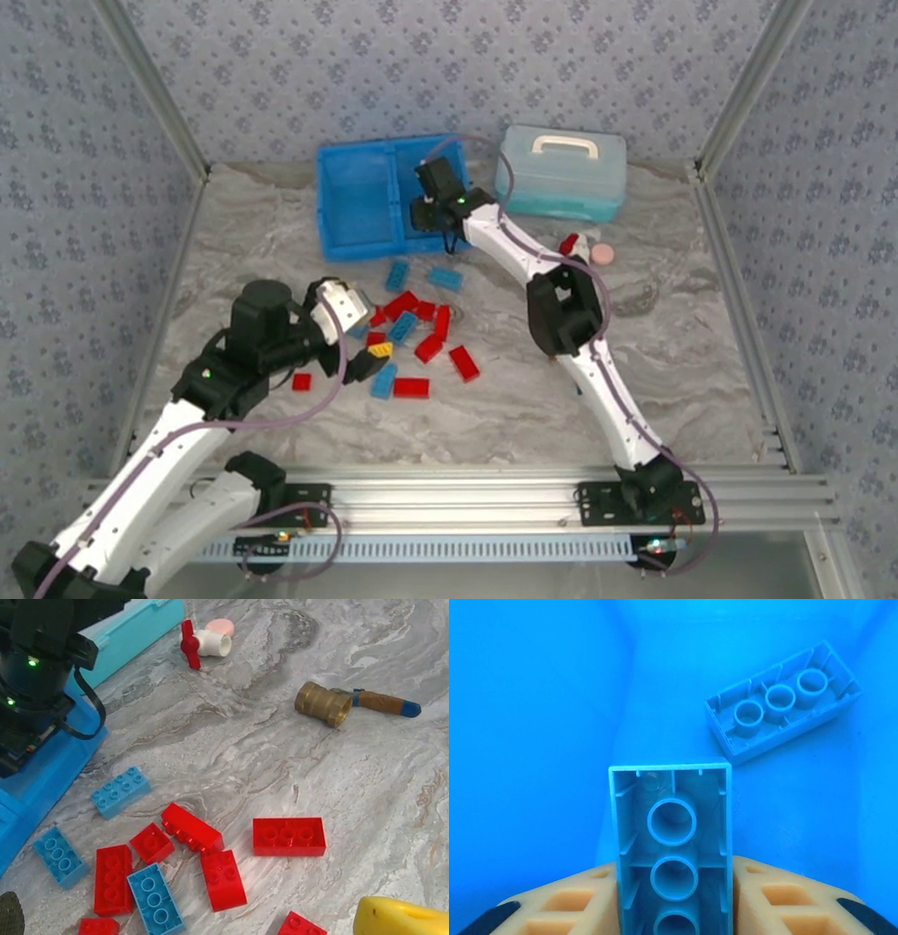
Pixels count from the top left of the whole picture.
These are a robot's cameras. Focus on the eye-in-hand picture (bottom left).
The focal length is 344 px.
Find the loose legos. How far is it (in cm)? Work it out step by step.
Pixel: (290, 836)
Edge pixels: (252, 836), (324, 836)
Apparent size = 324 − 252 = 72 px
Real size ≈ 6.5 cm
Distance = focal length × real size / apparent size = 344 × 6.5 / 72 = 31.1 cm
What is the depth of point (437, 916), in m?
0.07
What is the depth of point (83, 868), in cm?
34.6
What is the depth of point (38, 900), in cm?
35.1
